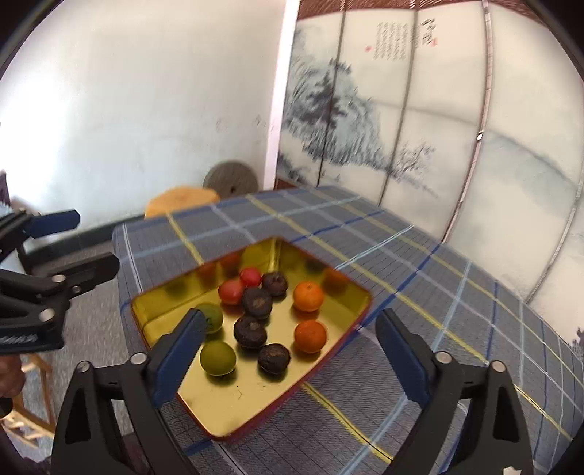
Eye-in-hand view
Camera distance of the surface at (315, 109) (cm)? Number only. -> 133.1
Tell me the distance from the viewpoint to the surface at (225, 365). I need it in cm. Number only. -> 18.6
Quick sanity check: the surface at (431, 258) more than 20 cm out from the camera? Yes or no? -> yes
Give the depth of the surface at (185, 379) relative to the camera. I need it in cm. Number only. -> 18.4
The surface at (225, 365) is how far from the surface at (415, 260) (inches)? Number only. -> 16.8
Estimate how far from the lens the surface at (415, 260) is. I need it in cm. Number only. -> 43.8
